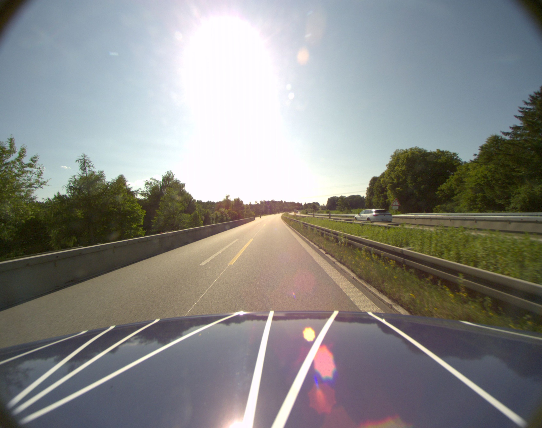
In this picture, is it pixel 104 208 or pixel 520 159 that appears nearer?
pixel 104 208

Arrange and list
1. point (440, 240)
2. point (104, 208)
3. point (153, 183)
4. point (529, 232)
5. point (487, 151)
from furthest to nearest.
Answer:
point (153, 183), point (487, 151), point (104, 208), point (529, 232), point (440, 240)

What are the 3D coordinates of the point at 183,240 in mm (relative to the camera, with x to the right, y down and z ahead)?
(-4685, 1274, 10007)

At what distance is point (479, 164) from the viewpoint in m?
34.7

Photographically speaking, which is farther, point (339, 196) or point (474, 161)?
point (339, 196)

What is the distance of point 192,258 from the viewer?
7.29 metres

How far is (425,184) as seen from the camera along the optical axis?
47456mm

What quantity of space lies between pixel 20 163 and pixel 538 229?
22832 mm

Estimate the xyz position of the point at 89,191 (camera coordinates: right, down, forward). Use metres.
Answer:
(-12.38, -1.64, 12.93)

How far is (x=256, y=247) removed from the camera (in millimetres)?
9354

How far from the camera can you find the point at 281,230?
713 inches

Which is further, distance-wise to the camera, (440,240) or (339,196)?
(339,196)

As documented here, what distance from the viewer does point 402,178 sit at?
53.6 metres

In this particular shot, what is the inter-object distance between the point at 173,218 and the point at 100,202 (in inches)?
554

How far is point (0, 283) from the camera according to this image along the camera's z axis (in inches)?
131

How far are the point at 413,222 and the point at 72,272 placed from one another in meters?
19.4

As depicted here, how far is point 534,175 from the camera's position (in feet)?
77.0

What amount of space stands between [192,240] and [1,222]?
24.1ft

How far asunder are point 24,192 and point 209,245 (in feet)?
28.2

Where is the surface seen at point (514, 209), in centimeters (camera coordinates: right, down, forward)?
(2952, -76, 2323)

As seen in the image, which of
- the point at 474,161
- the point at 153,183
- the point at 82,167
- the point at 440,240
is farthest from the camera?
the point at 153,183

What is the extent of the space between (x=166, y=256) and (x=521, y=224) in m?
15.8

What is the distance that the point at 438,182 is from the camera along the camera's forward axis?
4536cm
